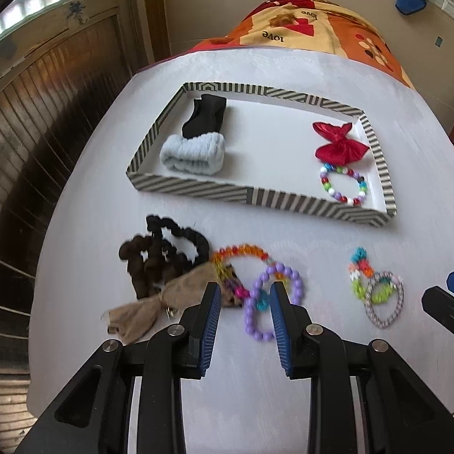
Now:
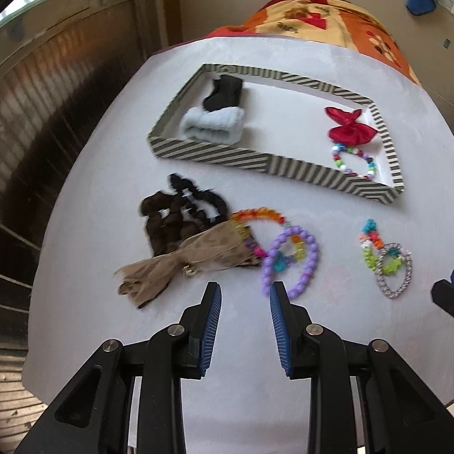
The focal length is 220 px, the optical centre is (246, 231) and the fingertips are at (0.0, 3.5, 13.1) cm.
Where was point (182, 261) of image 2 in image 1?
[164, 305]
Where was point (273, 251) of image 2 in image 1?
[254, 291]
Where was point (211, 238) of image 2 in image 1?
[191, 281]
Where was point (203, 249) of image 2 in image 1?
[183, 294]
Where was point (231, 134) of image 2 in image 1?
[210, 164]
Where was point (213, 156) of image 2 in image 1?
[193, 189]
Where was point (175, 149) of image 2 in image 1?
[154, 184]
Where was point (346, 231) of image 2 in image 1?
[333, 261]
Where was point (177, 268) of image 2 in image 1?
[160, 310]
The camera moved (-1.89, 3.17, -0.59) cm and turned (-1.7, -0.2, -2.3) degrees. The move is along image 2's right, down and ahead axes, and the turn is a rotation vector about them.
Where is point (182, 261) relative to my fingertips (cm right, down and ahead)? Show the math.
Same point in image 1: (164, 305)
Lens distortion: too large to triangulate
Estimated depth ≈ 18.8 cm
Right of the camera = (x - centre x) * depth / focal length = (182 - 246) * 18.8 / 220 = -5.5 cm
Down from the camera = (y - centre y) * depth / focal length = (261 - 231) * 18.8 / 220 = 2.6 cm
From the fingertips = (right, down, depth) - fingertips = (-5.5, 2.6, 18.8) - (0.0, 3.5, 13.1) = (-5.5, -0.9, 5.7) cm
Between the fingers? no
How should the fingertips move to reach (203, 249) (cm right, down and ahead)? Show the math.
Same point in image 1: (183, 294)
Lens distortion: too large to triangulate
Estimated depth ≈ 19.0 cm
Right of the camera = (x - centre x) * depth / focal length = (203 - 246) * 19.0 / 220 = -3.7 cm
Down from the camera = (y - centre y) * depth / focal length = (249 - 231) * 19.0 / 220 = 1.6 cm
From the fingertips = (right, down, depth) - fingertips = (-3.7, 1.6, 19.0) - (0.0, 3.5, 13.1) = (-3.7, -1.9, 5.9) cm
Between the fingers? no
